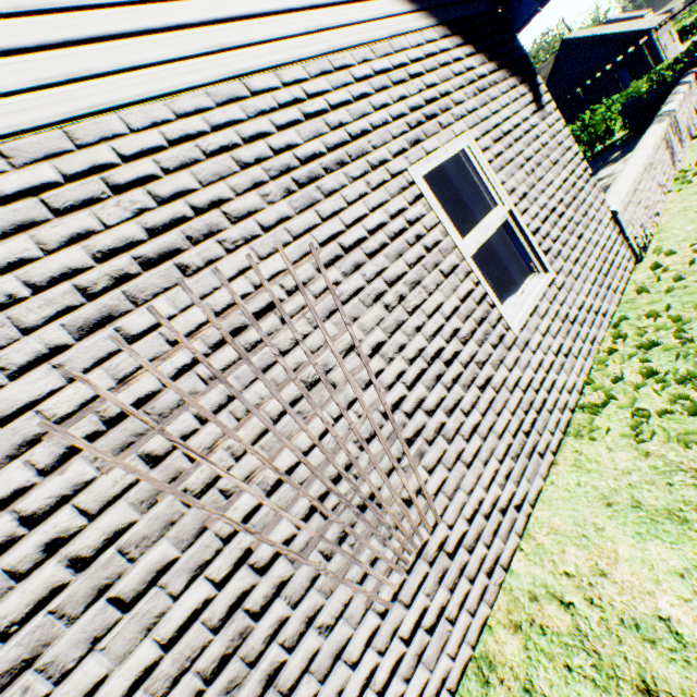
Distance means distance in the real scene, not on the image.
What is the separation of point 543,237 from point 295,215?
273cm

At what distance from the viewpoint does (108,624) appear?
4.25 ft

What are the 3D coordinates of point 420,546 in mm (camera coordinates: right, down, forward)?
(427, 1167, 2057)

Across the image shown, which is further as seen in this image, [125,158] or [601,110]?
[601,110]

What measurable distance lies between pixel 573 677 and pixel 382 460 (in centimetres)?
137

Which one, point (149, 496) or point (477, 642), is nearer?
point (149, 496)

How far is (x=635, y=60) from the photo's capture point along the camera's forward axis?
31.3 meters

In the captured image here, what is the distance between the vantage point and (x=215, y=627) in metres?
1.46

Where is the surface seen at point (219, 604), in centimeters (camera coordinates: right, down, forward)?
(-55, 109, 148)

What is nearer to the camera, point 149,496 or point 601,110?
point 149,496

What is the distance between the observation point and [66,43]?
1.61 metres

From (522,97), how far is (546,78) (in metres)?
47.6

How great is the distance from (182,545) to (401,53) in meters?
3.75

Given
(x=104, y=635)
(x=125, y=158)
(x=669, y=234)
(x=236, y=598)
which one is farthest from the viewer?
(x=669, y=234)

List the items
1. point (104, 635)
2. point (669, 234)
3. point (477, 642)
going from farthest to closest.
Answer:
point (669, 234) → point (477, 642) → point (104, 635)

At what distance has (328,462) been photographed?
6.05ft

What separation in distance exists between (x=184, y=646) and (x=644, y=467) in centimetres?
285

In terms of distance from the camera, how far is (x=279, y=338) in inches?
73.1

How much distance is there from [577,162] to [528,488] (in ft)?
13.2

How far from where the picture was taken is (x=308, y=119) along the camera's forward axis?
2252 millimetres

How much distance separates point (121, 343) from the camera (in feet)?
4.80

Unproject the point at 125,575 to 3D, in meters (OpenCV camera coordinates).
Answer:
(-0.86, 0.88, 1.35)

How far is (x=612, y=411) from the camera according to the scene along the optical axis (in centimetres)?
294
